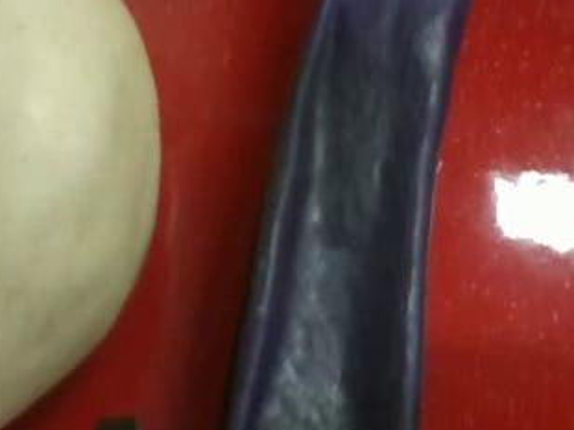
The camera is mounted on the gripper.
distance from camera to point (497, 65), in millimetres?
252 mm
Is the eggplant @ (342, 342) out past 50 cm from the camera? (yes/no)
no
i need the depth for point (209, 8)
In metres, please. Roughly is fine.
0.25 m
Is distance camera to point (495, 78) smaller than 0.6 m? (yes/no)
yes
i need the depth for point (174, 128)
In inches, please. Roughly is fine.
10 in
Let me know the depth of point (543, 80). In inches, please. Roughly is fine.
10 in
